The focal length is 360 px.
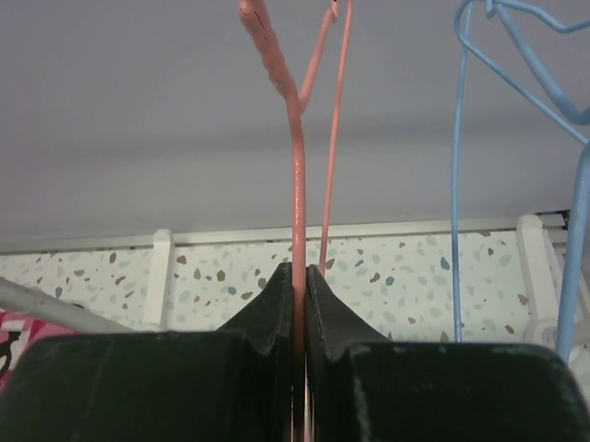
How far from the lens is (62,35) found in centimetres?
31.3

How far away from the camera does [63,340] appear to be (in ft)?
0.11

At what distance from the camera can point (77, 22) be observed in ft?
0.99

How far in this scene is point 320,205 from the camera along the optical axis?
566 millimetres

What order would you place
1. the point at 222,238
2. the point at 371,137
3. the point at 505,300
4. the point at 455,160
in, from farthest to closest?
the point at 222,238
the point at 505,300
the point at 455,160
the point at 371,137

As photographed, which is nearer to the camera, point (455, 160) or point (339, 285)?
point (455, 160)

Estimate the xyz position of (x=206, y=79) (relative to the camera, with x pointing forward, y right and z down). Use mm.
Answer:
(356, -94, -145)

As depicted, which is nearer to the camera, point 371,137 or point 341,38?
point 341,38

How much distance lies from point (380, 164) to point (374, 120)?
0.270 ft

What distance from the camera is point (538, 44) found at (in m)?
0.32

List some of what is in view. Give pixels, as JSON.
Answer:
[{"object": "hanger", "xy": [298, 175]}]

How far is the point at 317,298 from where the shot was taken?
0.328ft

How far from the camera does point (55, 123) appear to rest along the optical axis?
40.9cm

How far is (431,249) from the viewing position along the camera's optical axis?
571 millimetres

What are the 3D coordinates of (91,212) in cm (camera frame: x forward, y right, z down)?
(58.5, -34.2, -2.4)

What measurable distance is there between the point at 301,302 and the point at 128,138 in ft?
1.34

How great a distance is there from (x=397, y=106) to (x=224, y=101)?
185 mm

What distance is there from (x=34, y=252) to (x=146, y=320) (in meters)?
0.28
